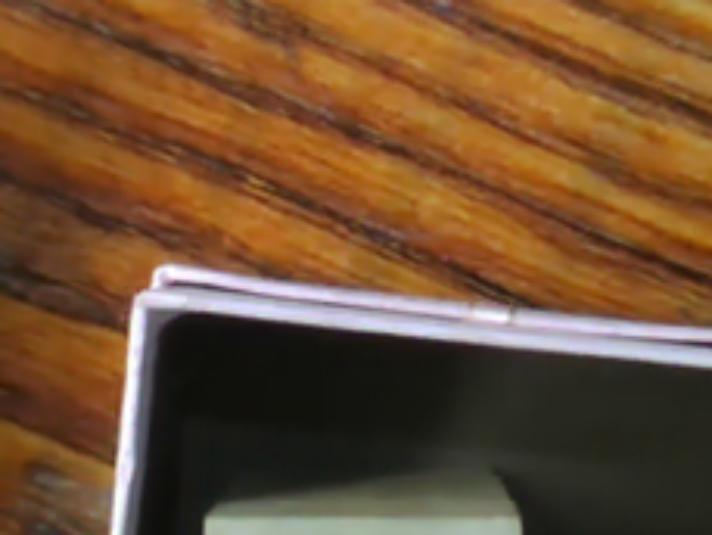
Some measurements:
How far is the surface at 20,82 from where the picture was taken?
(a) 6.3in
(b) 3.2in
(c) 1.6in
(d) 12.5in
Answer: (d)
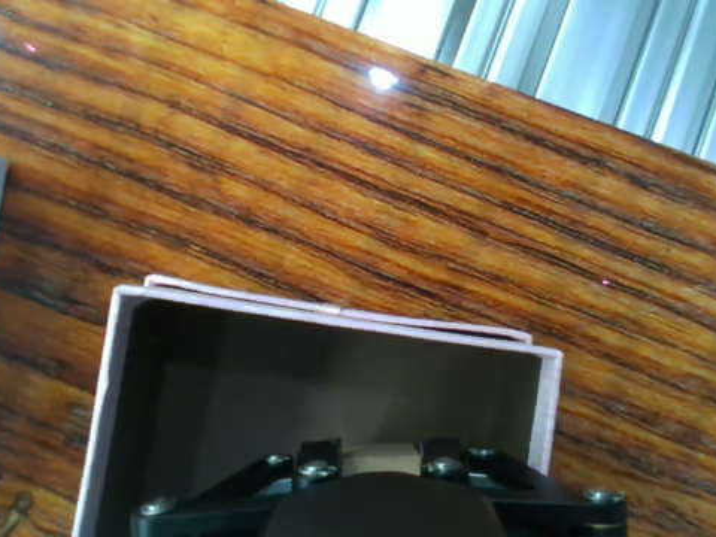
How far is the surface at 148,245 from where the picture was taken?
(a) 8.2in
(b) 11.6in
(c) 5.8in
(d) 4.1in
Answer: (b)
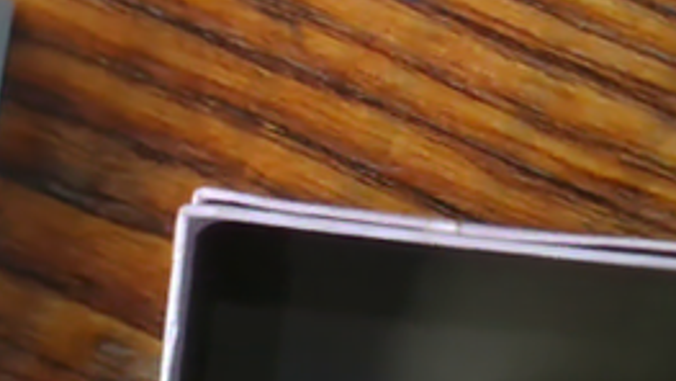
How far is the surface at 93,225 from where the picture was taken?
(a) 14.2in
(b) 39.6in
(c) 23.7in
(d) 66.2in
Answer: (a)
